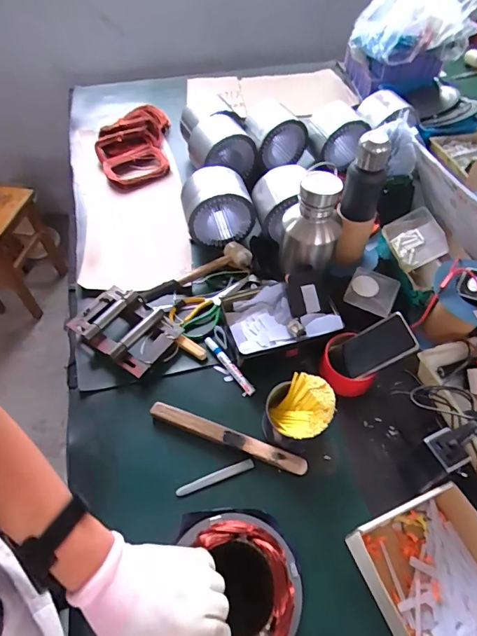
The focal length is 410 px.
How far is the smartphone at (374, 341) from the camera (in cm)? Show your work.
Opposite edges: (336, 369), (411, 328)
Physical span across the view ≈ 15.5 cm
Apparent span = √((411 − 336)² + (369 − 328)²) = 85 px
Distance from the camera = focal length × physical span / apparent span = 410 × 15.5 / 85 = 74.8 cm
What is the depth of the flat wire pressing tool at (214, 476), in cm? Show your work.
Opposite edges: (175, 494), (253, 462)
Physical span across the view ≈ 13.8 cm
Apparent span = √((253 − 175)² + (494 − 462)²) = 84 px
Distance from the camera = focal length × physical span / apparent span = 410 × 13.8 / 84 = 67.4 cm
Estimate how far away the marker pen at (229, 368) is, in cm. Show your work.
Opposite edges: (205, 338), (252, 395)
Physical span across the view ≈ 14.1 cm
Apparent span = √((252 − 205)² + (395 − 338)²) = 74 px
Distance from the camera = focal length × physical span / apparent span = 410 × 14.1 / 74 = 78.1 cm
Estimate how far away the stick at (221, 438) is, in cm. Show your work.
Opposite edges: (151, 407), (307, 470)
Physical span across the view ≈ 28.6 cm
Apparent span = √((307 − 151)² + (470 − 407)²) = 168 px
Distance from the camera = focal length × physical span / apparent span = 410 × 28.6 / 168 = 69.8 cm
